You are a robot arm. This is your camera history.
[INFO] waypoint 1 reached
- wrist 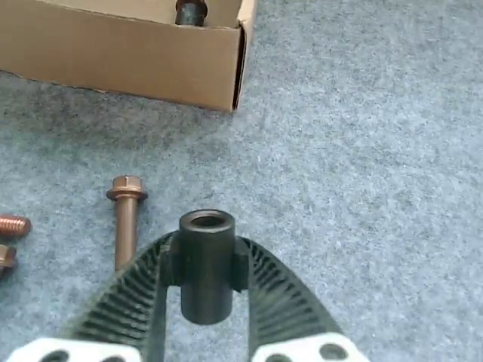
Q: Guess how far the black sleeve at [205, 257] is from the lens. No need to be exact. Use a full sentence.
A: Looking through the camera, the black sleeve at [205, 257] is about 0.11 meters away.
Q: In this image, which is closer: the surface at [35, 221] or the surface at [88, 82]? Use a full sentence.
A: The nearer to the camera, of the surface at [35, 221] and the surface at [88, 82], is the surface at [35, 221].
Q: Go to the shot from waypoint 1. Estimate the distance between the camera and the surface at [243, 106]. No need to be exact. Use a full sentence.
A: The distance between the camera and the surface at [243, 106] comes out to 0.21 meters.
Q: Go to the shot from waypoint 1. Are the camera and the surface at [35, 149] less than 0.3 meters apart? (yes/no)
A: yes
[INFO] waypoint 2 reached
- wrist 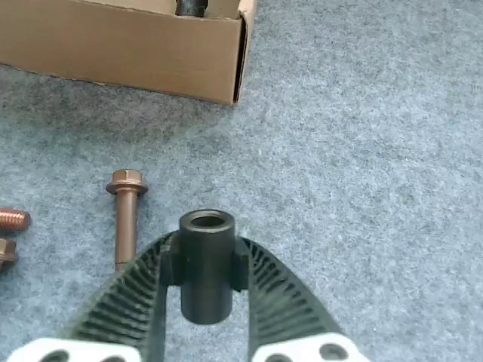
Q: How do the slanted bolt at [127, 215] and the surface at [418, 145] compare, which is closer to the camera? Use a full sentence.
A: Of the slanted bolt at [127, 215] and the surface at [418, 145], the camera is closer to the slanted bolt at [127, 215].
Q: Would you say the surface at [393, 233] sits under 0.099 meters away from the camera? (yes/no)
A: no
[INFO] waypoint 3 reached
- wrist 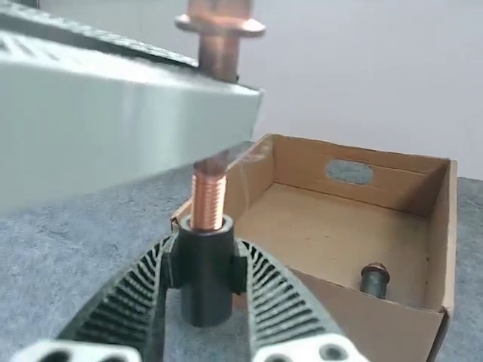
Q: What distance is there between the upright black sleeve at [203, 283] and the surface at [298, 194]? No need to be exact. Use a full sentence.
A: The actual distance between the upright black sleeve at [203, 283] and the surface at [298, 194] is close to 0.30 meters.
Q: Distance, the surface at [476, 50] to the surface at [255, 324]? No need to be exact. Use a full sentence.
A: The 3D distance between the surface at [476, 50] and the surface at [255, 324] comes to 0.40 meters.
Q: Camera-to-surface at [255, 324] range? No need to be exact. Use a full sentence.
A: The distance from the camera to the surface at [255, 324] is 0.09 meters.
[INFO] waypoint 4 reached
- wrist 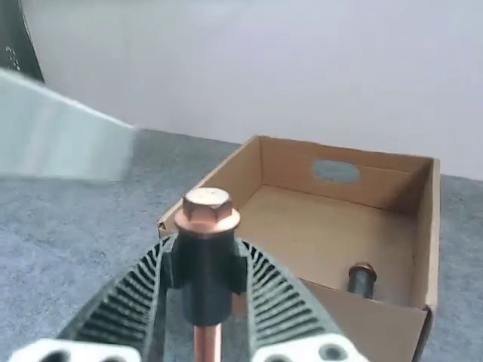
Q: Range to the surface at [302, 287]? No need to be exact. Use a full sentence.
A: Along the camera's viewing axis, the surface at [302, 287] is 0.10 meters out.
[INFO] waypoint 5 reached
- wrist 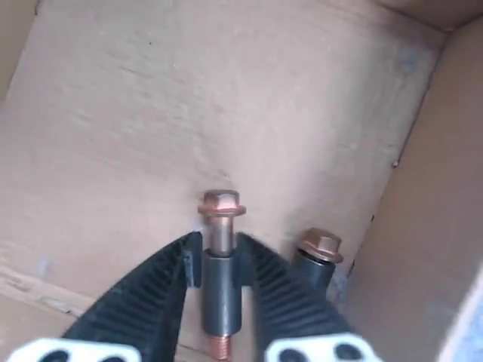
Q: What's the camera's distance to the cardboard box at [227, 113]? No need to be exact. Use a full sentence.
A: The cardboard box at [227, 113] is at a depth of 0.16 meters.
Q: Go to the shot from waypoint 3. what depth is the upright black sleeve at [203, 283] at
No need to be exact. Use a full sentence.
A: The distance between the lens and the upright black sleeve at [203, 283] is 0.11 meters.
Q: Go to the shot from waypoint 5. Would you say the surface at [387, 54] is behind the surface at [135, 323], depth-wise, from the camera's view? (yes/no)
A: yes
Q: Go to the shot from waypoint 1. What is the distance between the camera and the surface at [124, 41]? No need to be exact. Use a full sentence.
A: Relative to the camera, the surface at [124, 41] sits at a depth of 0.16 meters.
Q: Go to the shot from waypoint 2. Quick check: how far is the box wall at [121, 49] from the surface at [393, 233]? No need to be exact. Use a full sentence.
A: The Euclidean distance from the box wall at [121, 49] to the surface at [393, 233] measures 0.17 meters.
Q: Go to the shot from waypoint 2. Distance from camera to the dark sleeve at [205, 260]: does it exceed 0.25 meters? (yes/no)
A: no
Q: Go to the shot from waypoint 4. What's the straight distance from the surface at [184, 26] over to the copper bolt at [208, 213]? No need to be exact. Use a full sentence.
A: The surface at [184, 26] and the copper bolt at [208, 213] are 0.47 meters apart.
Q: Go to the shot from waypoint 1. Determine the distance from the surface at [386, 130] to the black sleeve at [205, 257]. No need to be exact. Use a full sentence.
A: In the real scene, the surface at [386, 130] and the black sleeve at [205, 257] are separated by 0.15 meters, point to point.
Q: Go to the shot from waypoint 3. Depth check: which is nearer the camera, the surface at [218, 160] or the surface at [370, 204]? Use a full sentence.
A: Of the surface at [218, 160] and the surface at [370, 204], the camera is closer to the surface at [218, 160].
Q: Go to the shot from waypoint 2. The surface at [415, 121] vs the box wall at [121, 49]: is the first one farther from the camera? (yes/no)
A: yes
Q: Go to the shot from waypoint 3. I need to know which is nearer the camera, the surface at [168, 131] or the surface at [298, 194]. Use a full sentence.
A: Between the surface at [168, 131] and the surface at [298, 194], the one more in the foreground is the surface at [168, 131].
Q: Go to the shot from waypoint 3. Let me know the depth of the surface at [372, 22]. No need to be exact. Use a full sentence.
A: From where the picture was taken, the surface at [372, 22] is about 0.39 meters away.
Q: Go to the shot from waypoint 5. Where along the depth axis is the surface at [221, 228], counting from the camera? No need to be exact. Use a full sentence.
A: The surface at [221, 228] appears at a camera distance of 0.13 meters.
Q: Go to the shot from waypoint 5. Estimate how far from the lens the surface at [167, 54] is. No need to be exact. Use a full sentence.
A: The camera is separated from the surface at [167, 54] by 0.16 meters.
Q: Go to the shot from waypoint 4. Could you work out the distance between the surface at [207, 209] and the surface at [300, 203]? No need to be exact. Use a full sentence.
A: Measured in 3D, the distance from the surface at [207, 209] to the surface at [300, 203] is 0.29 meters.
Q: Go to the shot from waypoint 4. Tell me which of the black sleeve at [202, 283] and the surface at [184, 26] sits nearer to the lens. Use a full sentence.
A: Comparing the black sleeve at [202, 283] and the surface at [184, 26], the smaller distance from the camera belongs to the black sleeve at [202, 283].
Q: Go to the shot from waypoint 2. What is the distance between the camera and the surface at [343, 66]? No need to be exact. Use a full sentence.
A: The distance from the camera to the surface at [343, 66] is 0.22 meters.
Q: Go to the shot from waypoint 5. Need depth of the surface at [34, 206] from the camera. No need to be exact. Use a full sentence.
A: The surface at [34, 206] lies at roughly 0.16 meters from the camera.
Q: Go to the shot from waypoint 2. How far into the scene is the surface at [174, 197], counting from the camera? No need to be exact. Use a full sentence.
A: The surface at [174, 197] sits 0.18 meters from the camera.
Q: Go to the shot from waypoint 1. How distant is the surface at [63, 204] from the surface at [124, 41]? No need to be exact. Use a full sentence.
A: The vector from the surface at [124, 41] to the surface at [63, 204] has a length of 0.09 meters.
